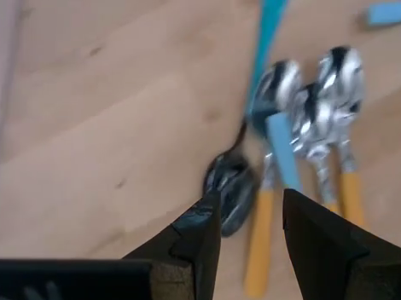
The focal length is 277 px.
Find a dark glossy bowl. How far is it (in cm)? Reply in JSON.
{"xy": [230, 184], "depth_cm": 20.8}
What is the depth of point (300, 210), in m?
0.08
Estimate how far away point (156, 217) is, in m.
0.22
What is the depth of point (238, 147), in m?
0.22
